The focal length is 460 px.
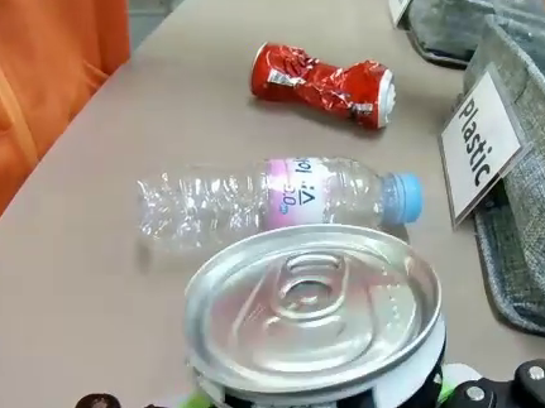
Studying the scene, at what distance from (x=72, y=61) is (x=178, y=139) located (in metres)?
0.149

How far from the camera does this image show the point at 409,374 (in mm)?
92

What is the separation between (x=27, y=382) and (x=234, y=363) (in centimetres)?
17.9

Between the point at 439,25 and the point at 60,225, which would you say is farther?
the point at 439,25

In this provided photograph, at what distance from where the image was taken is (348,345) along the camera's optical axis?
0.095 metres

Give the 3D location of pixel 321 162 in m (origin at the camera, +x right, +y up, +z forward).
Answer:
(0.029, 0.024, 0.266)

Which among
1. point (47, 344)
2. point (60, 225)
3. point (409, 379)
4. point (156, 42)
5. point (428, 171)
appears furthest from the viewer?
point (156, 42)

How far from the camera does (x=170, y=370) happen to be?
0.222 meters

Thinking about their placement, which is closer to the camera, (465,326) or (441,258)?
(465,326)

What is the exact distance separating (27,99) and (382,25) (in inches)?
18.20

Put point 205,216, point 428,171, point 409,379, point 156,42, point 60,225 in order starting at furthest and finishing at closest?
point 156,42
point 428,171
point 60,225
point 205,216
point 409,379

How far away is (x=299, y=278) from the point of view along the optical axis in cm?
11.5

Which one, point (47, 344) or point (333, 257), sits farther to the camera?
point (47, 344)

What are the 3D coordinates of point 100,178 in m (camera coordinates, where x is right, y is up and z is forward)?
(-0.132, 0.020, 0.335)

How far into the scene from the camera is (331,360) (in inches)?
3.65

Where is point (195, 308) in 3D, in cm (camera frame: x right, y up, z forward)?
(-1.9, -2.6, 11.1)

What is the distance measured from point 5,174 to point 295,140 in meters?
0.246

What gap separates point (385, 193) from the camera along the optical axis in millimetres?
274

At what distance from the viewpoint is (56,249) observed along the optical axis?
0.920 feet

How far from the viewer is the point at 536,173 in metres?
0.229

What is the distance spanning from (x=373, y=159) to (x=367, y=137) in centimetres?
3.2

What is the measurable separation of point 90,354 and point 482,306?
0.229 m

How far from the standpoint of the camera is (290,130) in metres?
0.385
